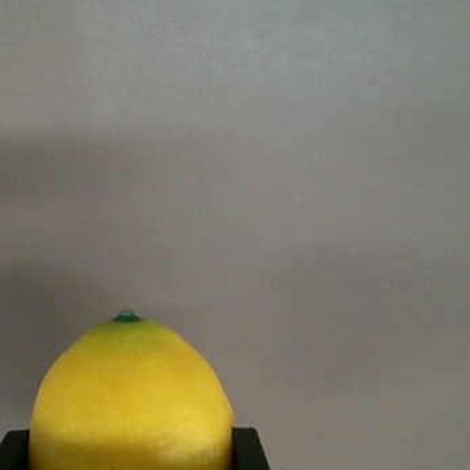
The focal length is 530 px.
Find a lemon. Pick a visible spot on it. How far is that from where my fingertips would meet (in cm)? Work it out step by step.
Where the fingertips would meet: at (131, 451), depth ≈ 16.4 cm
Lemon: at (130, 424), depth ≈ 13.5 cm
Ahead = object depth - fingertip depth = 13.5 - 16.4 = -2.9 cm
Right of the fingertips ≈ 0.2 cm
Down from the fingertips ≈ -1.8 cm
Total distance = √(ahead² + right² + down²) = √((-2.9)² + 0.2² + (-1.8)²) = 3.4 cm
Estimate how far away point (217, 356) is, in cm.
30.0
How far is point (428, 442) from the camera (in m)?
0.324
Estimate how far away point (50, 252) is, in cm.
27.7
